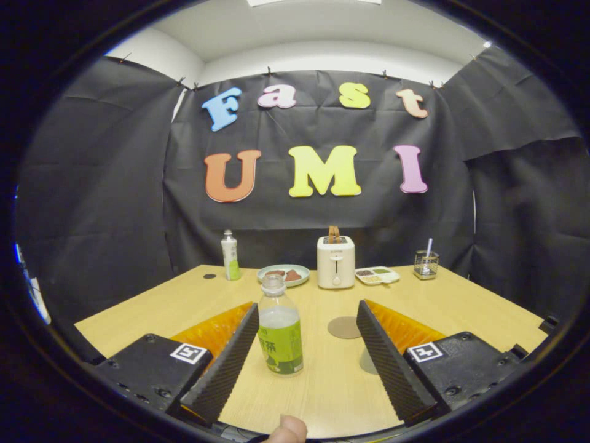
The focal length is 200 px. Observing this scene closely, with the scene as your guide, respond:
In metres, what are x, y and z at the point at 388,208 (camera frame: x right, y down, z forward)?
(0.443, -0.071, 0.873)

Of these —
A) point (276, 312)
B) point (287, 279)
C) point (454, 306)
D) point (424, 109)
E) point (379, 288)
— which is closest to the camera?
point (276, 312)

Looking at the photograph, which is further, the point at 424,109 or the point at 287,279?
the point at 424,109

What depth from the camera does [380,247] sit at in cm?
87.3

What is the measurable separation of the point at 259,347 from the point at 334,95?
1.339 metres

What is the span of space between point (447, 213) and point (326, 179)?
2.297ft

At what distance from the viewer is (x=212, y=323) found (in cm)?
10.2

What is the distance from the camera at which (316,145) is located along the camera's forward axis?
3.079 feet

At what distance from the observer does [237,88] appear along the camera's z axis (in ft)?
3.191

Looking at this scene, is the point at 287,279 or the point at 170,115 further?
the point at 170,115

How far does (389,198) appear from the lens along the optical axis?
87.4 centimetres

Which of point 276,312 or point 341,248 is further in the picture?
point 341,248

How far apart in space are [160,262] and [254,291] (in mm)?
632

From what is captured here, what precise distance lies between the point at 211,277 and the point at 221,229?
0.971ft

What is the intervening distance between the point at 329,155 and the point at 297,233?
1.537ft

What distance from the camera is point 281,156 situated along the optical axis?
0.943 metres

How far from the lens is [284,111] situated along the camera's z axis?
0.957m

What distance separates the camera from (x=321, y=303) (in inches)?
20.04

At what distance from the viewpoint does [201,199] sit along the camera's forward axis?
931 mm

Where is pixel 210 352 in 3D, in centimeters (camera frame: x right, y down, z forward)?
(-4.3, 7.3, 6.9)

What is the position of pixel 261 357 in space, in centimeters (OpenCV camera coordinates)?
(-6.6, 27.2, 26.5)

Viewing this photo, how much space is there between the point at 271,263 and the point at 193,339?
842 millimetres

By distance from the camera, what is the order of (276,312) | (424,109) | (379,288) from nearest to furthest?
(276,312) → (379,288) → (424,109)
